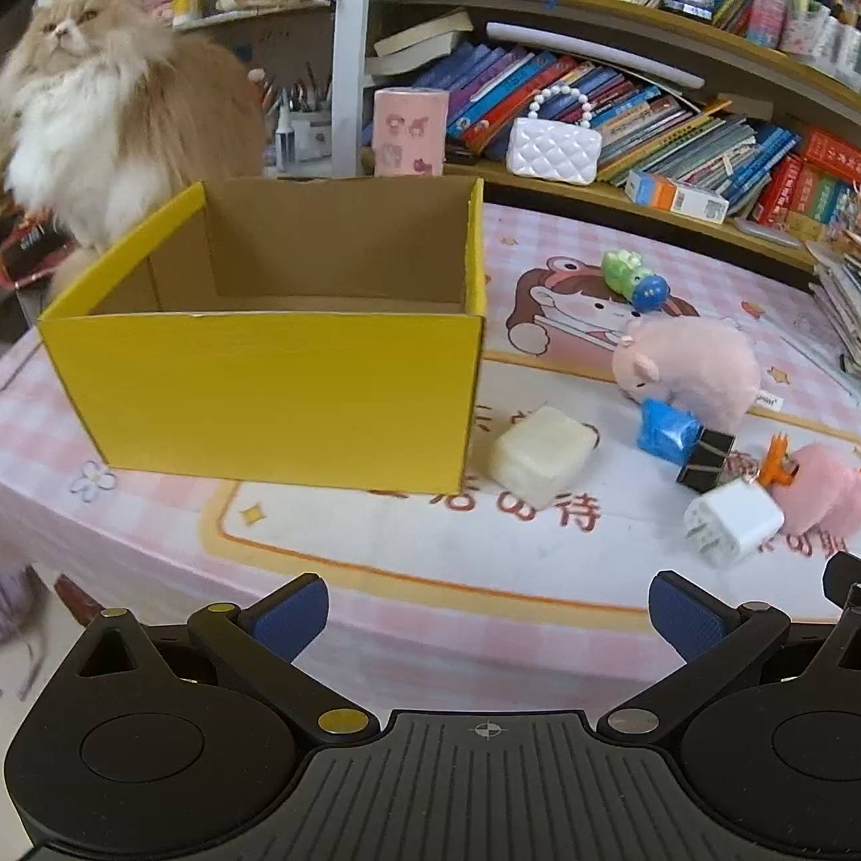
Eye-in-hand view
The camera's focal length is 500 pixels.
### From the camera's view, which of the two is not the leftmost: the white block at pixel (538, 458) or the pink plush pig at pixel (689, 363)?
the pink plush pig

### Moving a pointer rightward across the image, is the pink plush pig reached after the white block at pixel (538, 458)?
yes

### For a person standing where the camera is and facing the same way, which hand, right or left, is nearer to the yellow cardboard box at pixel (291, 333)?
left

